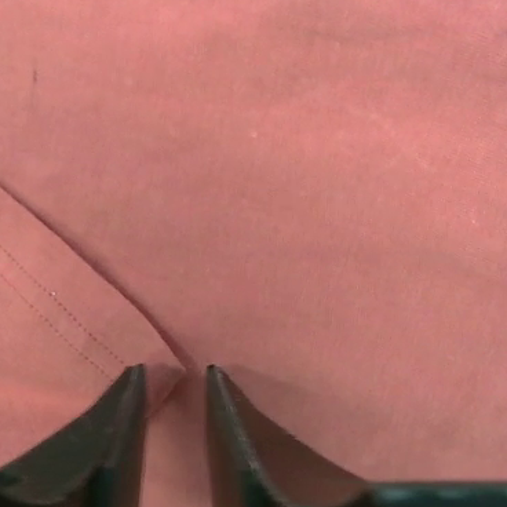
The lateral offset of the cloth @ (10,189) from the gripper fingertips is 1.9 inches left.
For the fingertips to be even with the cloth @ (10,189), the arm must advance 2.0 inches.
